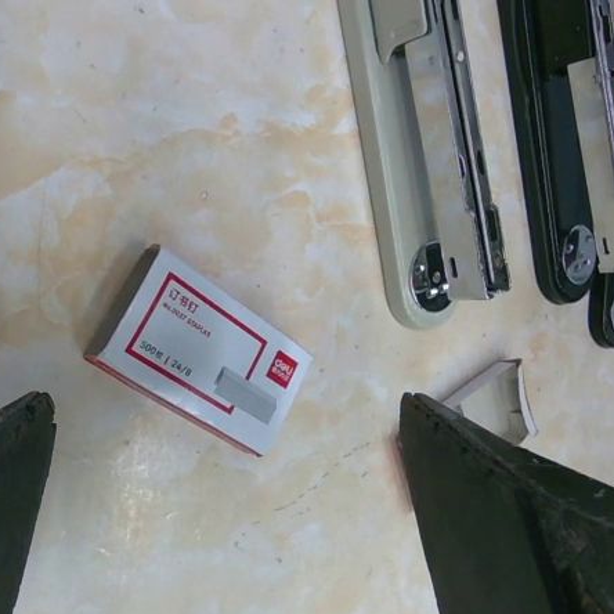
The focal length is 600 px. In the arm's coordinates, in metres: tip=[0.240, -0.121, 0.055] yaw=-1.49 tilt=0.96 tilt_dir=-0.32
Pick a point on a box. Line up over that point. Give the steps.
Box: pixel (180, 345)
Where the gripper would land: (171, 395)
Error right in the picture ≈ 0.002 m
Error up in the picture ≈ 0.016 m
Picture right, in the arm's axes = (cos(yaw), sin(yaw)) = (cos(-1.49), sin(-1.49)) = (0.081, -0.997)
Picture up, in the arm's axes = (-sin(yaw), cos(yaw)) = (0.997, 0.081)
Move = error right × picture right + error up × picture up = 0.002 × (0.081, -0.997) + 0.016 × (0.997, 0.081) = (0.016, -0.001) m
Goal = tip + move = (0.240, -0.121) + (0.016, -0.001) = (0.256, -0.122) m
Distance to move = √(0.016² + (-0.001)²) = 0.016 m
Already lined up (within 0.02 m)? 0.016 < 0.02, so yes
